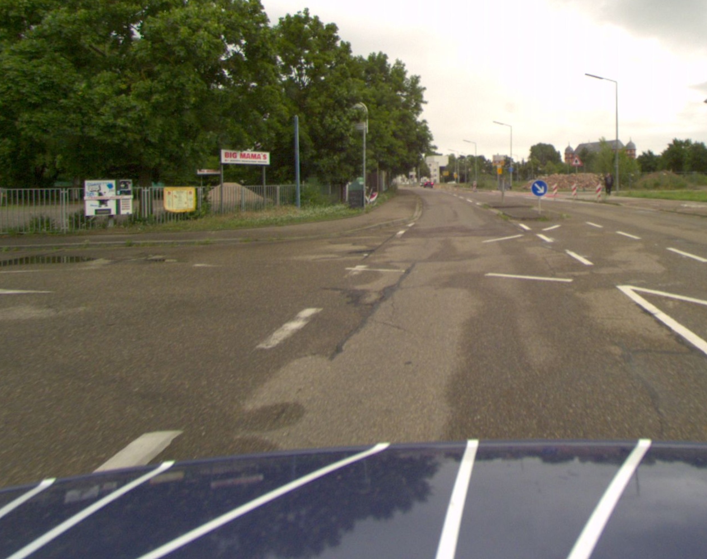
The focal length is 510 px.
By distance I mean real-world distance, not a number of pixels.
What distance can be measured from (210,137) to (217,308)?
1183 cm

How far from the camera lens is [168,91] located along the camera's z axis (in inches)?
612

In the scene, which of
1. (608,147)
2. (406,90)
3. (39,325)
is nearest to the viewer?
(39,325)

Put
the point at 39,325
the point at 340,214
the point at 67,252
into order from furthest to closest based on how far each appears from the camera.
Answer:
the point at 340,214, the point at 67,252, the point at 39,325

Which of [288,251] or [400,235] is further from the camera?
[400,235]

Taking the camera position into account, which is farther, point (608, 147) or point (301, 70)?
point (608, 147)

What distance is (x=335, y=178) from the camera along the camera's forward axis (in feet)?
80.1

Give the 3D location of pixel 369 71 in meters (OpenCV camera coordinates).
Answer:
(1.58, -19.78, 47.30)

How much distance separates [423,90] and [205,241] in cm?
3902

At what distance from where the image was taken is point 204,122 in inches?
713

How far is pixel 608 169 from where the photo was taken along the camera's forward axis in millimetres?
53181

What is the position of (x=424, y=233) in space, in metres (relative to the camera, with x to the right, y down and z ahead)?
(2.17, -1.32, 15.01)

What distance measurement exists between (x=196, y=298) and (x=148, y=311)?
0.75 meters

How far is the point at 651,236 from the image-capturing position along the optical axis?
12124 millimetres

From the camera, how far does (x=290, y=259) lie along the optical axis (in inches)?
463

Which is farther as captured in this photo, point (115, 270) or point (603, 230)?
point (603, 230)

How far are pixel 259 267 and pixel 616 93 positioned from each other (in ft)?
104

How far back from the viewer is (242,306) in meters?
7.75

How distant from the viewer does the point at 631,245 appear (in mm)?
10870

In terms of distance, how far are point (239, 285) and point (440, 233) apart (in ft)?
24.2

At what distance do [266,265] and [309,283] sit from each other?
2404 mm

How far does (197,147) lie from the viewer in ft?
58.6

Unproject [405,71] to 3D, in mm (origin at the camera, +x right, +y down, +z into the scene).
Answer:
(5163, -20499, 48335)
